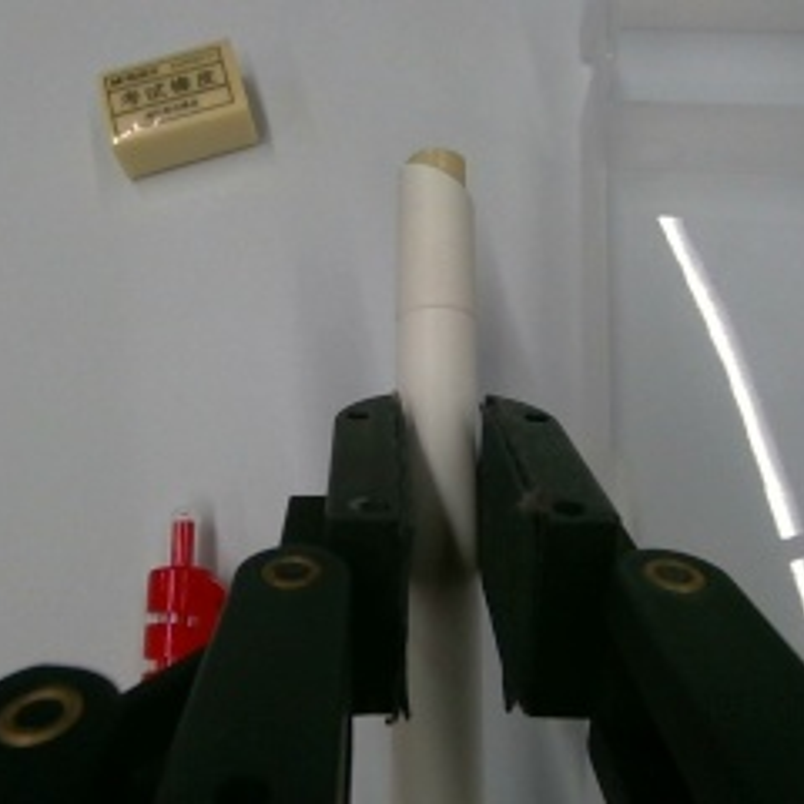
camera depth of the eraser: 16.2 cm
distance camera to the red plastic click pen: 12.8 cm
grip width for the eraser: 3.0 cm
